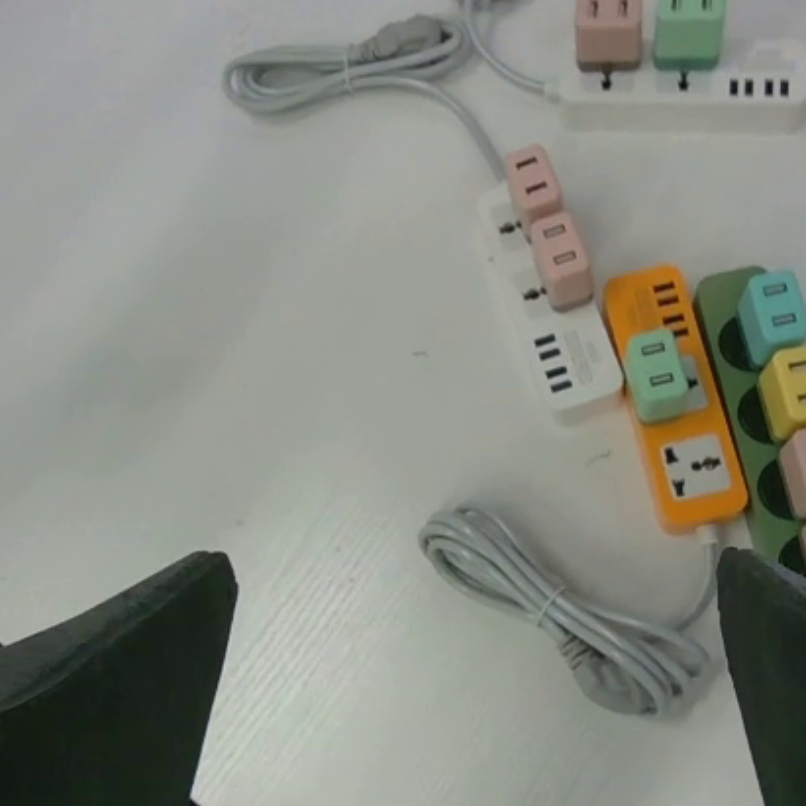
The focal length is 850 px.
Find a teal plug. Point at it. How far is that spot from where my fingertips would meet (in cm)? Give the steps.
Where the fingertips would meet: pixel (469, 565), depth: about 15.0 cm
Teal plug: pixel (777, 310), depth: about 44.8 cm
Ahead = object depth - fingertip depth = 44.8 - 15.0 = 29.8 cm
Right of the fingertips: about 16.0 cm
Down from the fingertips: about -10.1 cm
Distance = sqrt(ahead^2 + right^2 + down^2) = sqrt(29.8^2 + 16.0^2 + (-10.1)^2) = 35.3 cm
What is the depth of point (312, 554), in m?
0.533
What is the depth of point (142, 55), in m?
0.652
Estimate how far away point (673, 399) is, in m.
0.451
